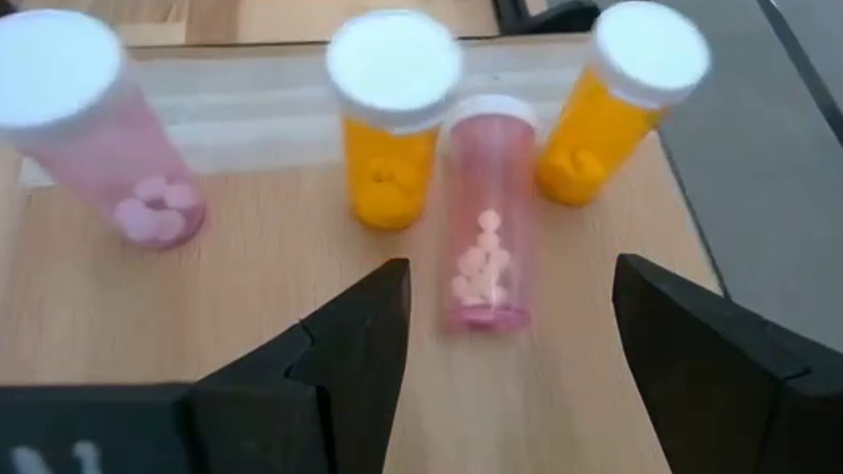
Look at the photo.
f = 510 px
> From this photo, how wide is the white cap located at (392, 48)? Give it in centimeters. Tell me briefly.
A gripper closing on the white cap located at (392, 48) needs an opening of about 2.4cm.
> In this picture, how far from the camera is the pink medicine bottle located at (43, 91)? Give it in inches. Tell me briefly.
Along the camera's viewing axis, the pink medicine bottle located at (43, 91) is 3.3in out.
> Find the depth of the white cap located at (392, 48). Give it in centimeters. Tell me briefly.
The camera sees the white cap located at (392, 48) at a depth of 9.5cm.
